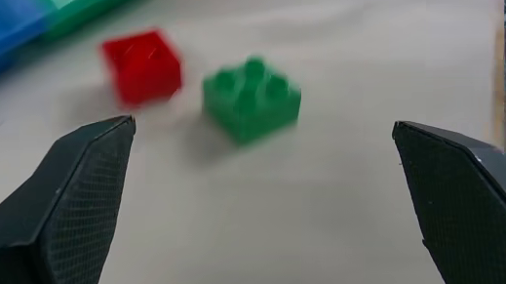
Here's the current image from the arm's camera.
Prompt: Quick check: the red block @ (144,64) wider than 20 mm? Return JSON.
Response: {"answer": true}

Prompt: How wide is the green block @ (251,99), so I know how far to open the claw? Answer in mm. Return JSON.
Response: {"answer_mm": 39}

